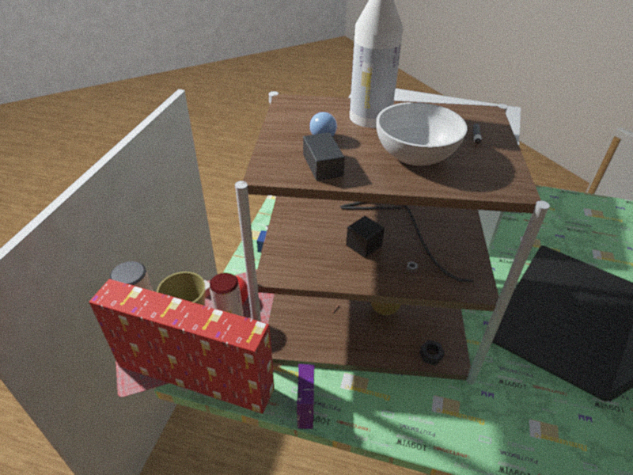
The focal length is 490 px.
Operator: Between the box at pixel x=305, y=397 and point x=96, y=463, what's closest to the camera?
Robot: box at pixel x=305, y=397
Operator: Work out how far point x=149, y=366 is from the camera's viewpoint. Report lengths in m. Leave out the unit.
Robot: 0.857
Operator: Point x=398, y=48 or point x=29, y=415: which one is nearer the camera?
Robot: point x=398, y=48
Operator: How much deeper does point x=515, y=301 sit in the image than the block at pixel x=365, y=236? Report lengths in m. Leave out the unit.
Robot: 0.221
